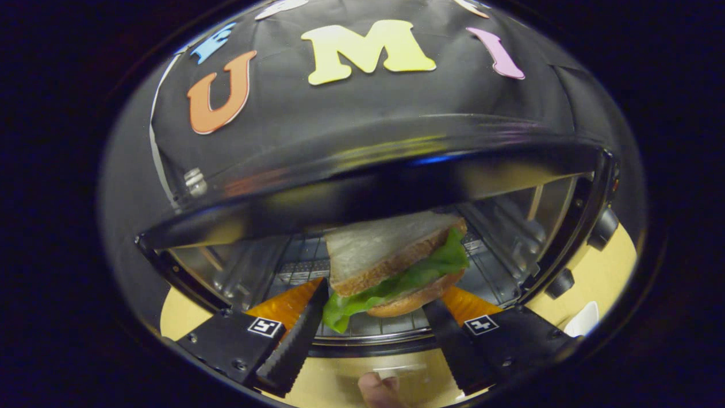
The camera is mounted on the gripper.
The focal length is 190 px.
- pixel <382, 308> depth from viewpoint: 4 inches
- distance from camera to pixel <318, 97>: 16 inches
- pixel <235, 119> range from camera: 16 inches
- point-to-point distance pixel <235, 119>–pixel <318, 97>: 11 inches
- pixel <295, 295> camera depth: 4 inches
